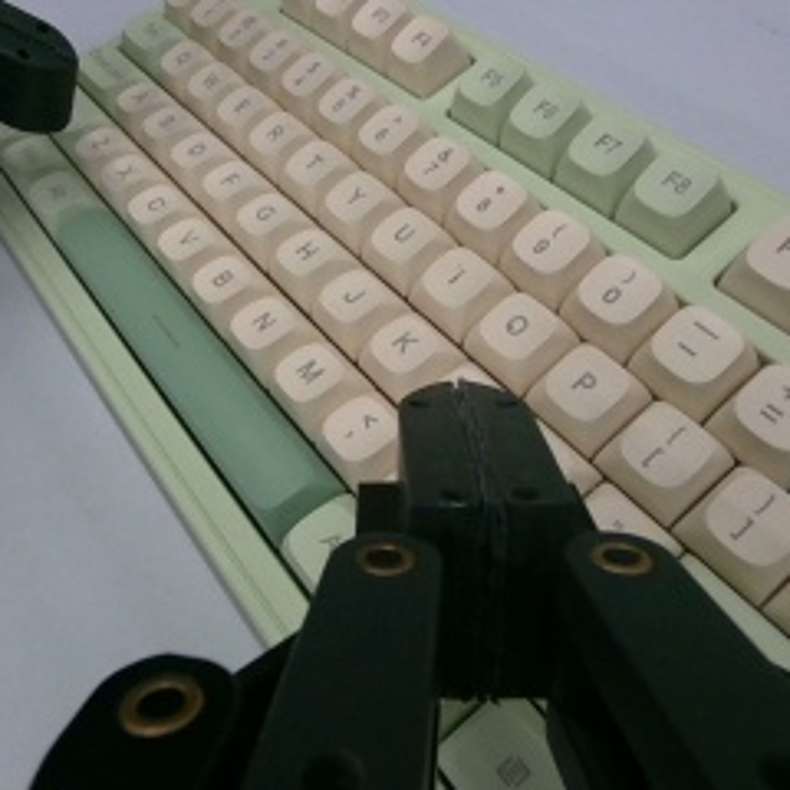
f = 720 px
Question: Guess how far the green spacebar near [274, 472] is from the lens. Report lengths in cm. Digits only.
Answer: 14.4

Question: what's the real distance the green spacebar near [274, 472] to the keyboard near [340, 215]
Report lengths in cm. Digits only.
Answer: 6.8

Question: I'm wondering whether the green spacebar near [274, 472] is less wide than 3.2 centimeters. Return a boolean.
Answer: True

